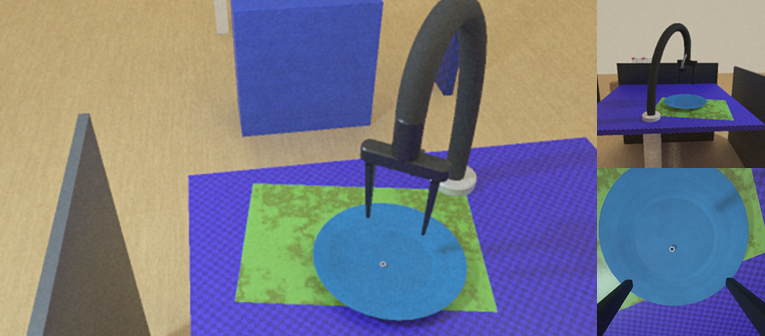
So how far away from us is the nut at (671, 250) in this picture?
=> That's 203 millimeters.
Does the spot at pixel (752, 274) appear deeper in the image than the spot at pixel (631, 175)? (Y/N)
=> Y.
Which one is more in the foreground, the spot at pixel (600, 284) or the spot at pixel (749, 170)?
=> The spot at pixel (749, 170) is closer.
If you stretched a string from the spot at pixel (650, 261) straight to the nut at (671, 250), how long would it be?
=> approx 49 millimeters
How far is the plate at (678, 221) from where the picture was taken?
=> About 195 millimeters from the camera.
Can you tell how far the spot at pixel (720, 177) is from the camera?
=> 167 millimeters from the camera.
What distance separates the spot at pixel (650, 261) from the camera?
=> 211 millimeters.
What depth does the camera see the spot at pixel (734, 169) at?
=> Around 182 millimeters.
